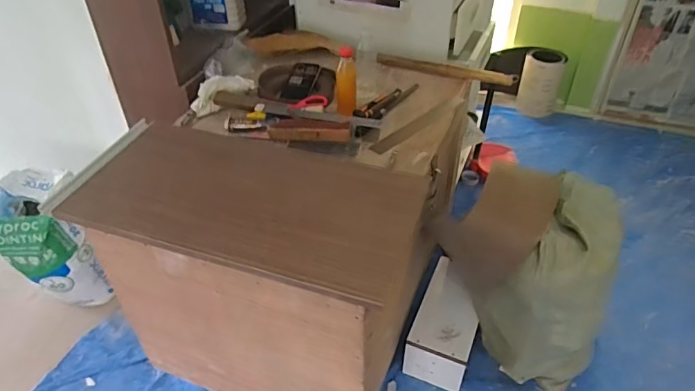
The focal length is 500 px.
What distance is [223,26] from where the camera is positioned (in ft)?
5.257

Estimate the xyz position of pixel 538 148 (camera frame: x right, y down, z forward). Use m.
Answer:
(0.983, -0.243, 2.542)

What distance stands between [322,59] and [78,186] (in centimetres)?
79.1

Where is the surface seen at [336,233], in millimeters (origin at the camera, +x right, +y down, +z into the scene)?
(-21, 72, 924)

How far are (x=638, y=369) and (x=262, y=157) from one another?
134.2 centimetres

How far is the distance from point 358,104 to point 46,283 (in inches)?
46.63

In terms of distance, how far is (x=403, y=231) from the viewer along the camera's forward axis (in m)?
0.952

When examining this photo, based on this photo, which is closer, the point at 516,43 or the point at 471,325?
the point at 471,325

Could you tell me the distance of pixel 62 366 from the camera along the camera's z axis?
5.178ft

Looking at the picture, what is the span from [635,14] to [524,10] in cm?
51.5

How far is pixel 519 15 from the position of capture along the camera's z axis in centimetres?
263.9

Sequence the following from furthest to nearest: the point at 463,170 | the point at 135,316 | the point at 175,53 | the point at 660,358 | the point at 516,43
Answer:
the point at 516,43 → the point at 463,170 → the point at 660,358 → the point at 175,53 → the point at 135,316

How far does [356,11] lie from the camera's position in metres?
1.607

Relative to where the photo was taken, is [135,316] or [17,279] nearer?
[135,316]

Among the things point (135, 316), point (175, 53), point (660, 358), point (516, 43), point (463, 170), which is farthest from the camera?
point (516, 43)

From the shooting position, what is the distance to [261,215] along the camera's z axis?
0.930 metres

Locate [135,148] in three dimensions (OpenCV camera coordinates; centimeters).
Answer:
(-47.7, -10.7, 111.4)

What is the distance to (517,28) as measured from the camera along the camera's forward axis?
265.8 centimetres

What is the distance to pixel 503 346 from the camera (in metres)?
1.362

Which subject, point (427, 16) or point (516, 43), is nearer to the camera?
point (427, 16)

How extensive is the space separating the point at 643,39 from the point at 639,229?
102.9 cm

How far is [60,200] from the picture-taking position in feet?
3.410

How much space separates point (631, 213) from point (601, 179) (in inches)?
11.30
